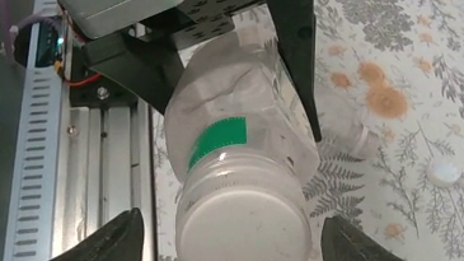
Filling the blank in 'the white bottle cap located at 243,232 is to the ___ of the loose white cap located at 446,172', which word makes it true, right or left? left
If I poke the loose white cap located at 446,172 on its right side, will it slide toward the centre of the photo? yes
